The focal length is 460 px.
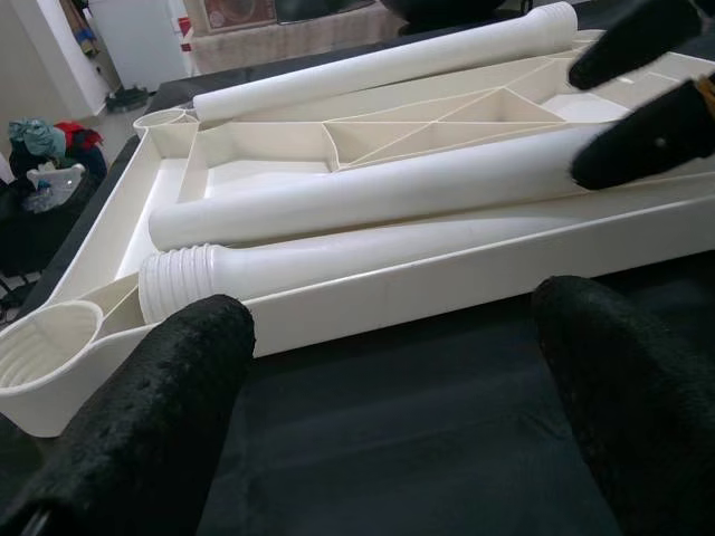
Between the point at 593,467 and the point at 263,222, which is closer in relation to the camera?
the point at 593,467

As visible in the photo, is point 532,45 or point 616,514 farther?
point 532,45

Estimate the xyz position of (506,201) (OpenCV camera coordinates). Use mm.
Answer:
(69, -33, 216)

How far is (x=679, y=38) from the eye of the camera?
0.670 ft

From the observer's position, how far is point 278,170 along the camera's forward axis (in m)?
0.38

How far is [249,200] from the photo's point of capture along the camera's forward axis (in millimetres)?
221

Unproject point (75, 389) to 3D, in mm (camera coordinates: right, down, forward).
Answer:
(-116, 47, 183)

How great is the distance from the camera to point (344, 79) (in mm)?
425

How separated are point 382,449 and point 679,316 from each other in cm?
14.5

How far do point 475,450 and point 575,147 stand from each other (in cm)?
14.0

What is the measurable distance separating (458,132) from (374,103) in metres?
0.12

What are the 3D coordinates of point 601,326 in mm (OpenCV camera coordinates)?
(41, 9, 78)

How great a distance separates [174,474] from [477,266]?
15.8cm

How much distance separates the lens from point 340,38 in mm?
1102

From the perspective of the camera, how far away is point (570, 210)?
211mm

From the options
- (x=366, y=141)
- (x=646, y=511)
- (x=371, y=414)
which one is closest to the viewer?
(x=646, y=511)

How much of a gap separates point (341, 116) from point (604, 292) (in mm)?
377

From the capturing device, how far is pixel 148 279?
0.20 metres

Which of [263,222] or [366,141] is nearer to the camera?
[263,222]

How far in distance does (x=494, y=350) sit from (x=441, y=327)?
0.03 metres

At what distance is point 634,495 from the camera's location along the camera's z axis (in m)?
0.07

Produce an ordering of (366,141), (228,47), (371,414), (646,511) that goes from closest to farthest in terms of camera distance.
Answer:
(646,511)
(371,414)
(366,141)
(228,47)

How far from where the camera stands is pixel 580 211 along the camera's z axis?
21.0cm
